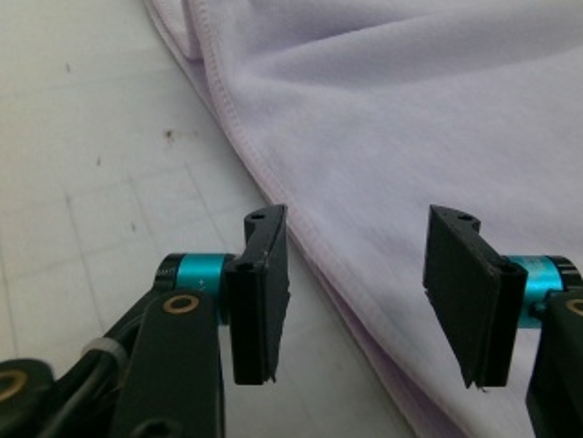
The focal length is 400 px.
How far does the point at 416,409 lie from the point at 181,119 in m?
0.13

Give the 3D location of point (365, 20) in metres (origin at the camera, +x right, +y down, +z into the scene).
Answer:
(0.037, -0.098, 0.194)

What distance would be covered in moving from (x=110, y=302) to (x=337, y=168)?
0.284ft

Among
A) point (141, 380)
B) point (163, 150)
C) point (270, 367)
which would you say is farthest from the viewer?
point (163, 150)

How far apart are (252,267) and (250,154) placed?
76 millimetres

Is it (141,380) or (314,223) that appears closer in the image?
(141,380)

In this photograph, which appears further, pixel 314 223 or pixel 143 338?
pixel 314 223

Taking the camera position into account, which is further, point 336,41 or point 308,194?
point 336,41

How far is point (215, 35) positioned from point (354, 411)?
0.15 m

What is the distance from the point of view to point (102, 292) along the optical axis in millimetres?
117

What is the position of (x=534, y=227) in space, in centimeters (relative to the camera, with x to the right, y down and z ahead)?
(9.9, 0.3, 15.4)

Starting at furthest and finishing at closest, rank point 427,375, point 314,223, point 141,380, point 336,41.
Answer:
point 336,41 > point 314,223 > point 427,375 > point 141,380

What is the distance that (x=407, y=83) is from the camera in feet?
0.61

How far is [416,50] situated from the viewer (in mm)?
192

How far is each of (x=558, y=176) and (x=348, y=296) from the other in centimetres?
12.5

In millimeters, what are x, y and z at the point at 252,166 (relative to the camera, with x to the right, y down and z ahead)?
(-13, -18, 139)

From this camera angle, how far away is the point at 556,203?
0.533ft

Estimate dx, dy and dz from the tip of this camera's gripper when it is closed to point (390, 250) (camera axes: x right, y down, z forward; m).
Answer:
(0.013, 0.002, 0.008)

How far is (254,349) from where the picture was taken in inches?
2.92

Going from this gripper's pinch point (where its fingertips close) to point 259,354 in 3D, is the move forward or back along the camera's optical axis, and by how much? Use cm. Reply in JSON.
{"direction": "back", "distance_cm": 3.8}

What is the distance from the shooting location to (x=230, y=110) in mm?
153

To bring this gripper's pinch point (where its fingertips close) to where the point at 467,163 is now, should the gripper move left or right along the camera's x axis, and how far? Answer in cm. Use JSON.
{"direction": "right", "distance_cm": 5.8}

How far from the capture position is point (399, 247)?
0.12 meters

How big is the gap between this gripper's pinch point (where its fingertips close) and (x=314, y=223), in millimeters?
16

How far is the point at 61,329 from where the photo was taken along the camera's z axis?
109 mm

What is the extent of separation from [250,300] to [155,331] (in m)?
0.02

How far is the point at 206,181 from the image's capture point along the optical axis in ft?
0.48
